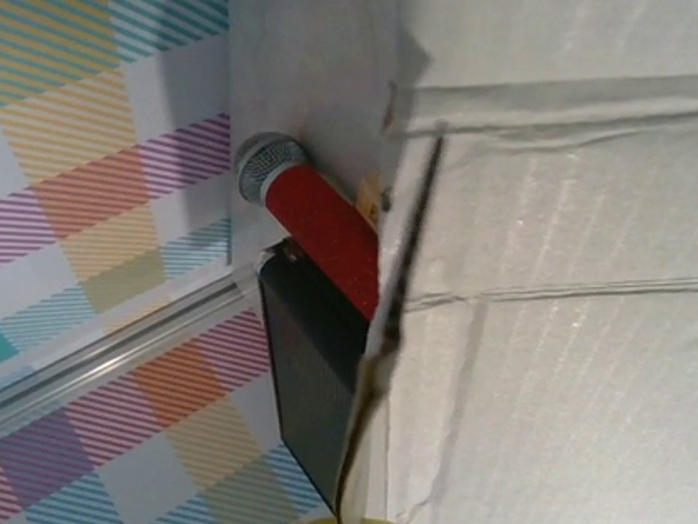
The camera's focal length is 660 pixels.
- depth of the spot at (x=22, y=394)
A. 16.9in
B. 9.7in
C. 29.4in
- C
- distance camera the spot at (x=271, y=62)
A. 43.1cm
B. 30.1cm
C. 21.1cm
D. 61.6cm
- A
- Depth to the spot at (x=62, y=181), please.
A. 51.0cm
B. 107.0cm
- A
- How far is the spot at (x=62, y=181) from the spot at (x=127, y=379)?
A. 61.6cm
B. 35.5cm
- B
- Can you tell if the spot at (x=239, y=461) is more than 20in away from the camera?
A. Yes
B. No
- A
